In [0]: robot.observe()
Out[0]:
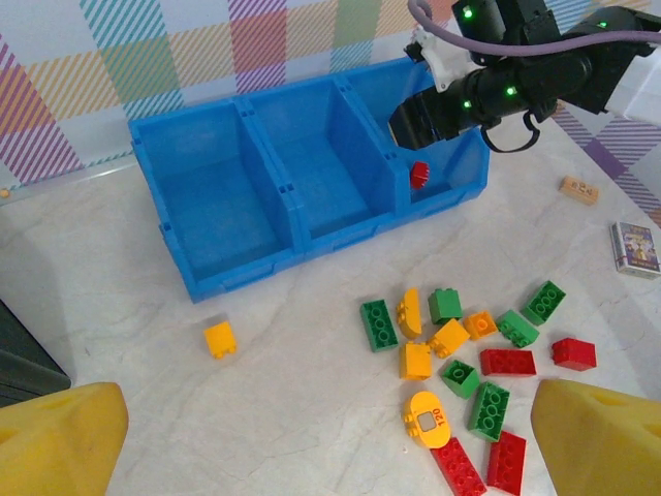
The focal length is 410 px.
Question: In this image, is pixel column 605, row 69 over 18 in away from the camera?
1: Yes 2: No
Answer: 2

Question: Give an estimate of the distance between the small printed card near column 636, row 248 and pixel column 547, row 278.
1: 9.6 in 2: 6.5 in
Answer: 2

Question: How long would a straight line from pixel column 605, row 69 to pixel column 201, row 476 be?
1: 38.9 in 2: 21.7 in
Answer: 2

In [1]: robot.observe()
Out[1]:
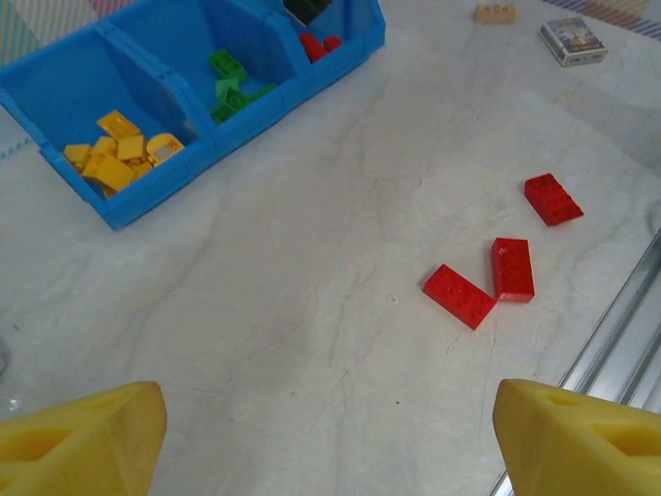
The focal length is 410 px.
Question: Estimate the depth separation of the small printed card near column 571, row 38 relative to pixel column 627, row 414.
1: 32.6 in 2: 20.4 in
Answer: 2

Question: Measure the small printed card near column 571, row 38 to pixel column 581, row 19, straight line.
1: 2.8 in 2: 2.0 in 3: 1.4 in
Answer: 2

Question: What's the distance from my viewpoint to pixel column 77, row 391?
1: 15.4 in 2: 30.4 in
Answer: 1

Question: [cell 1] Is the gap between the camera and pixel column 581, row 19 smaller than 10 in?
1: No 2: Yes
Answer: 1

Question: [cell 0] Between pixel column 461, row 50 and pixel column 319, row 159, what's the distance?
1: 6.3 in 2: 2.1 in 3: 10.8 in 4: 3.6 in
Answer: 3

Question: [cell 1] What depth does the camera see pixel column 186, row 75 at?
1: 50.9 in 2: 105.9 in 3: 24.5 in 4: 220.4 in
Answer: 3

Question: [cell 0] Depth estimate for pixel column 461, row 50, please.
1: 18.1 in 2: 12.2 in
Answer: 1

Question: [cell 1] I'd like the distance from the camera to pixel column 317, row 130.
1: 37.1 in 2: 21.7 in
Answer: 2

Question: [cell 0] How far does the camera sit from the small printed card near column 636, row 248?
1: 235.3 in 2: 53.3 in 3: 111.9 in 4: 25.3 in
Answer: 4

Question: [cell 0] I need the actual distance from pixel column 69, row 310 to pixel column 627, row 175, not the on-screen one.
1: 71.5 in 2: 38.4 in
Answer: 2

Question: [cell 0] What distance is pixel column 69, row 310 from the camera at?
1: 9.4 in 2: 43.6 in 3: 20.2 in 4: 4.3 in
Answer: 3

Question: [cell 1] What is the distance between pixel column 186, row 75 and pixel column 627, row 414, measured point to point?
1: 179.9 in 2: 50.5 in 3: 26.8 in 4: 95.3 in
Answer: 3

